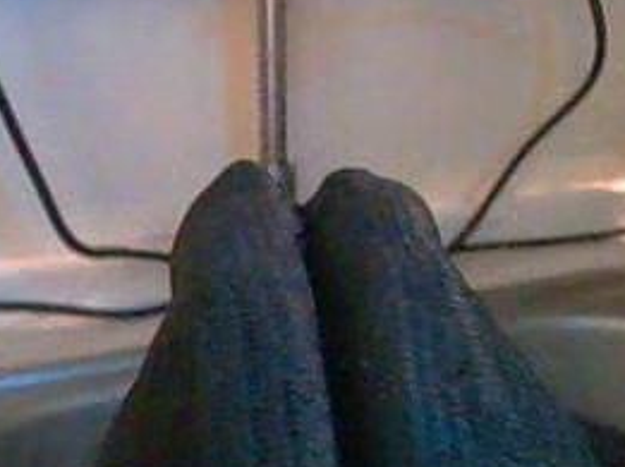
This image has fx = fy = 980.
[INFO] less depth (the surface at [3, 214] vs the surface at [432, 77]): the surface at [3, 214]
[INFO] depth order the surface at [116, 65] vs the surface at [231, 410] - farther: the surface at [116, 65]
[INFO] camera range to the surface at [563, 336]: 57 cm
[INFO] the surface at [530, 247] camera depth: 67 cm
